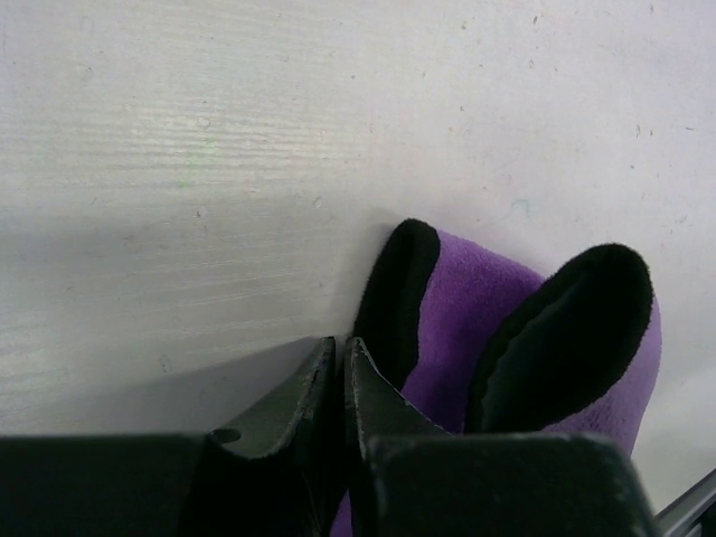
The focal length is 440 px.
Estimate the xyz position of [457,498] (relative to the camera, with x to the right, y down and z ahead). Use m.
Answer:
(0.007, 0.016, 0.031)

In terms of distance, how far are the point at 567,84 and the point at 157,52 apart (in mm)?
180

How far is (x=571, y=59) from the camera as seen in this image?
20.5 centimetres

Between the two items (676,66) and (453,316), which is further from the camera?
(676,66)

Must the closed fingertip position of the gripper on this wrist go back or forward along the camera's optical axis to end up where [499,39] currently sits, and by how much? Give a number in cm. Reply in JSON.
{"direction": "forward", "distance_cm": 3.1}

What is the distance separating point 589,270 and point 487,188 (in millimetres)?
56

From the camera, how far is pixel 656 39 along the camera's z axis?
0.243m

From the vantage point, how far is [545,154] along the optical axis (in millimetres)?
203

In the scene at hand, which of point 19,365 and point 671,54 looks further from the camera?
point 671,54

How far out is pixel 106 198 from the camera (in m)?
0.112

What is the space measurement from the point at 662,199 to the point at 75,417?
31.4 cm

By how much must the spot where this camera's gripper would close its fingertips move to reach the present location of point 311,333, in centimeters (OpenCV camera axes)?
(-1.0, -0.3, 0.1)

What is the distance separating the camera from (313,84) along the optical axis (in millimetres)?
139

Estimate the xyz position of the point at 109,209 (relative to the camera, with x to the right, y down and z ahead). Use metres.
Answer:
(-0.067, -0.016, 0.113)

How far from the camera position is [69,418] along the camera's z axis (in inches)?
4.47

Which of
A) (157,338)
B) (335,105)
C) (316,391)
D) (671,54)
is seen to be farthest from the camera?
(671,54)

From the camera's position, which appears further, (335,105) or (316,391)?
(335,105)

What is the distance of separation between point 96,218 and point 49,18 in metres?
0.047

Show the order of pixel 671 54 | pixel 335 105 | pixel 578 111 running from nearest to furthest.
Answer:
pixel 335 105 → pixel 578 111 → pixel 671 54

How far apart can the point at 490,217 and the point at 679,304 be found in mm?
200

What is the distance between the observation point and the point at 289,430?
0.075 meters

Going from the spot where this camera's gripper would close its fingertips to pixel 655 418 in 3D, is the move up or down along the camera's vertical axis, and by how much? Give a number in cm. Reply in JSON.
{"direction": "down", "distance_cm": 7.6}

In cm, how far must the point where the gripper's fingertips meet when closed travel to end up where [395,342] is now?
2.0

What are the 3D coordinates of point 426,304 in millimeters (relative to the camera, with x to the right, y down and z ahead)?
(23, 12, 160)

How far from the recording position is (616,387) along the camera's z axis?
0.500ft

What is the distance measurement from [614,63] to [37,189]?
10.11 inches

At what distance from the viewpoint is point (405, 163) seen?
0.161 m
